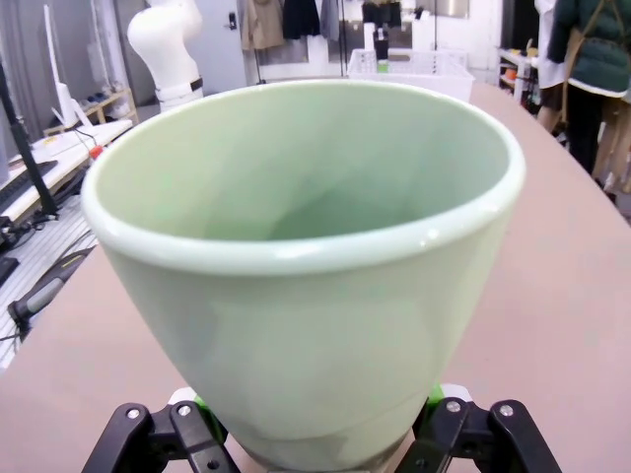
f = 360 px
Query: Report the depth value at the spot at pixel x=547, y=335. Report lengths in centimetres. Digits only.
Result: 21.4
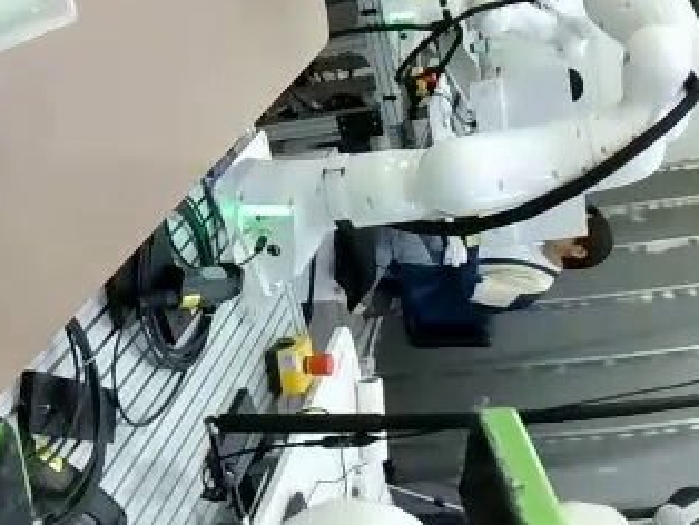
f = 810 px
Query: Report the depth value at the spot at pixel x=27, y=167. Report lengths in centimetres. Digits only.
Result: 60.4
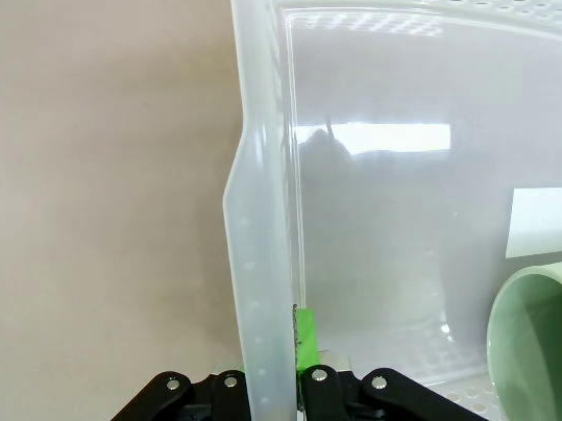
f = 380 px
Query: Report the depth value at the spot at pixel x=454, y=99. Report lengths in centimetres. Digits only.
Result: 15.5
